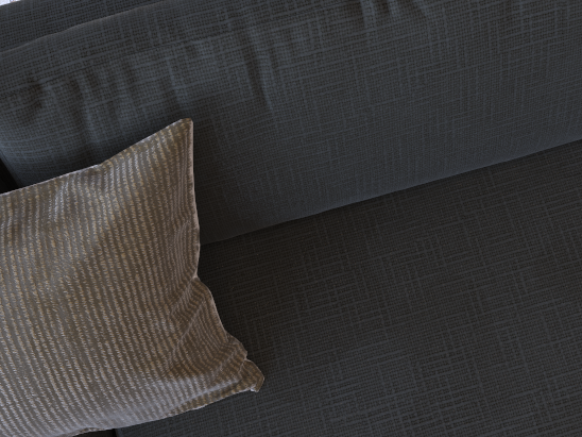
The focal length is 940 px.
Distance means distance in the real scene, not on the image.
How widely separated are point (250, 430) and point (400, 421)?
0.62 feet

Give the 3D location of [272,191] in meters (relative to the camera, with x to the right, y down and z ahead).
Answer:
(-0.02, -0.03, 1.16)

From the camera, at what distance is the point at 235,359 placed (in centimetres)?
118

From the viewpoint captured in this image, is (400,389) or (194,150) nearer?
(194,150)

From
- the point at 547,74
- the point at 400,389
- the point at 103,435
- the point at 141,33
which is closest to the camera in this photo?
the point at 141,33

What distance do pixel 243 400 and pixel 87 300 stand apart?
0.28 meters

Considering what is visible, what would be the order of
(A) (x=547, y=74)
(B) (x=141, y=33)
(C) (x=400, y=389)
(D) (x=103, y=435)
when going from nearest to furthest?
(B) (x=141, y=33)
(A) (x=547, y=74)
(C) (x=400, y=389)
(D) (x=103, y=435)

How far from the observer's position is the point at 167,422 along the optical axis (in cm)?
121

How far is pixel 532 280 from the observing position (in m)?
1.22

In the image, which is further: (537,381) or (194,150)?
(537,381)

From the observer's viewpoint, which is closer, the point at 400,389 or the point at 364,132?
the point at 364,132

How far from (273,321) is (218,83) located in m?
0.35

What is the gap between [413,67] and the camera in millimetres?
1055

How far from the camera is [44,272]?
1003 millimetres

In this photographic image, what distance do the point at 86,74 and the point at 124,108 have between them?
2.2 inches

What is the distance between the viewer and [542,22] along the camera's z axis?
1048 millimetres

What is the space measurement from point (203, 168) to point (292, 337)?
27 cm

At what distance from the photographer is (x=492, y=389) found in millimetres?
1175

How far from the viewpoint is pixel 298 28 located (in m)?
1.01

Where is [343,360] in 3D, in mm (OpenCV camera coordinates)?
(68, 183, 1204)

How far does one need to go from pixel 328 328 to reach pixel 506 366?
0.23m

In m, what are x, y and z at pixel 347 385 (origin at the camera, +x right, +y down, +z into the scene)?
(0.07, 0.21, 1.19)

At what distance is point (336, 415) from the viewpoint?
1.18 metres
